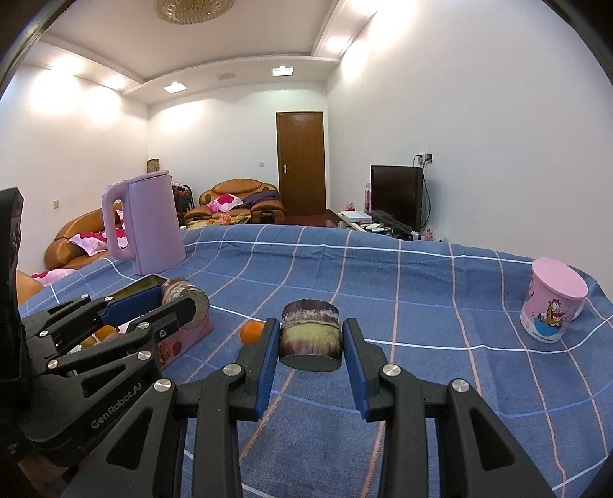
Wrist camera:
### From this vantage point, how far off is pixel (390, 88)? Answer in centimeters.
The camera is 160 centimeters from pixel (390, 88).

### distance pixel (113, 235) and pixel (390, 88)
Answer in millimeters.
2277 millimeters

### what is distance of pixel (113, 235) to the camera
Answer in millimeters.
Pixel (113, 235) sits about 345 millimeters away.

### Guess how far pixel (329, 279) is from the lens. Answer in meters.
Close to 0.37 meters.

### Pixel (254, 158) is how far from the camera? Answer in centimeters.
It's 392 centimeters away.

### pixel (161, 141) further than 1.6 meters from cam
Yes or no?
Yes.

